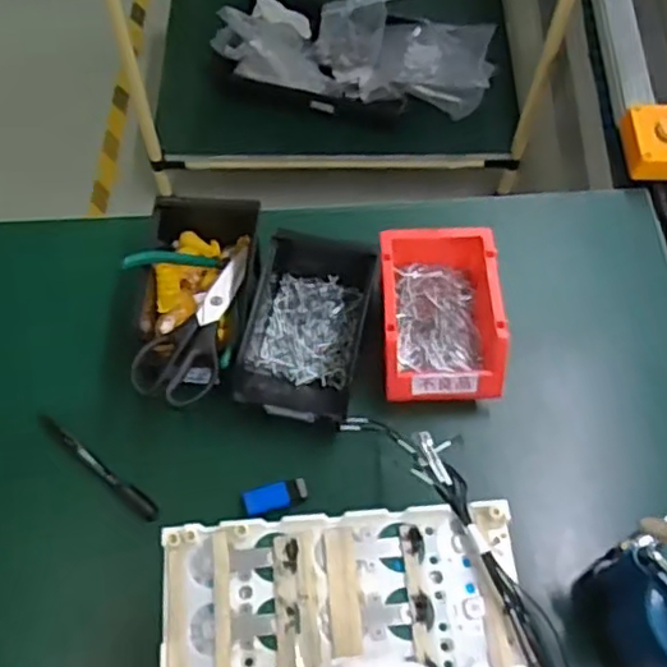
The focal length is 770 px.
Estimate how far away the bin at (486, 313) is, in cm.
72.5
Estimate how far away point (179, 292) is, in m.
0.72
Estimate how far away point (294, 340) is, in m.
0.72
